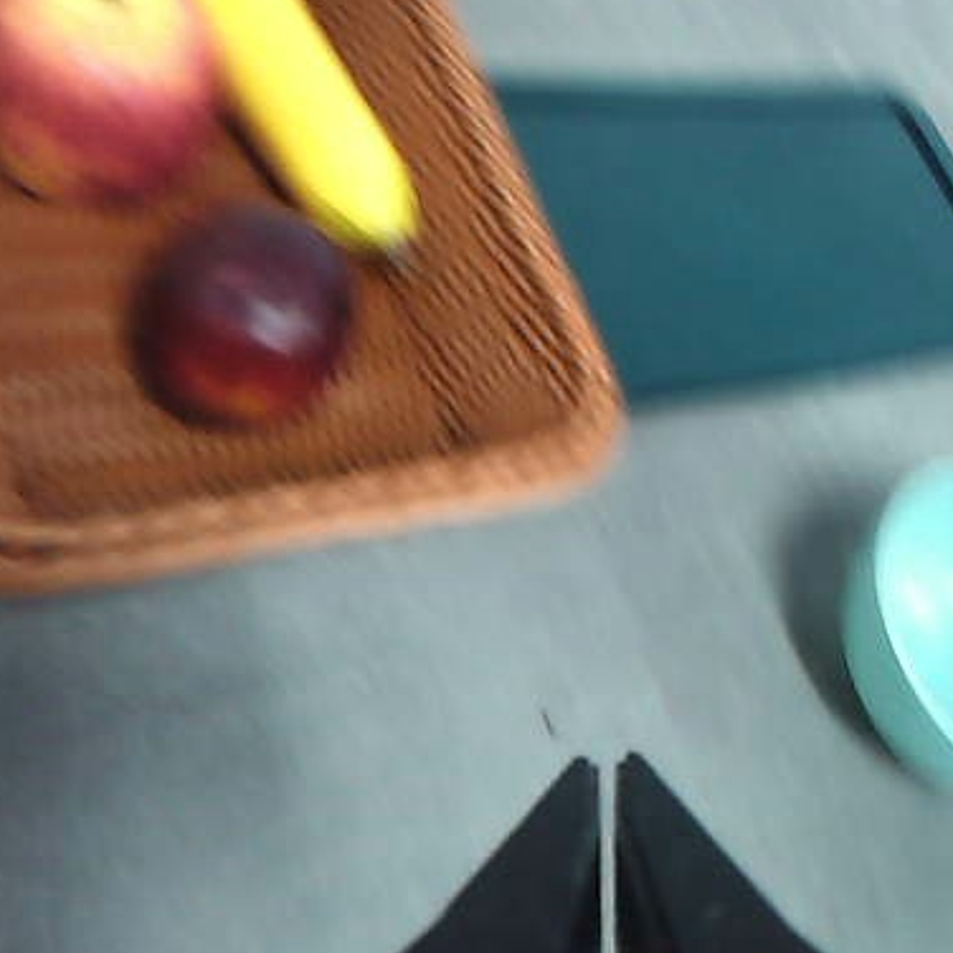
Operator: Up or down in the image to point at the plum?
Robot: up
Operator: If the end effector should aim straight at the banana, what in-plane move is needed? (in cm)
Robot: 10.8 cm left, then 7.5 cm up
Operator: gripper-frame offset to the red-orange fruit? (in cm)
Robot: 14.5 cm left, then 7.6 cm up, then 23.7 cm forward
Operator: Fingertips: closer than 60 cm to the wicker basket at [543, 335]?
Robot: yes
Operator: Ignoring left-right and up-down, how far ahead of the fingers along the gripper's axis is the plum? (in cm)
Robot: ~20.2 cm
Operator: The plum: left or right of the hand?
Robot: left
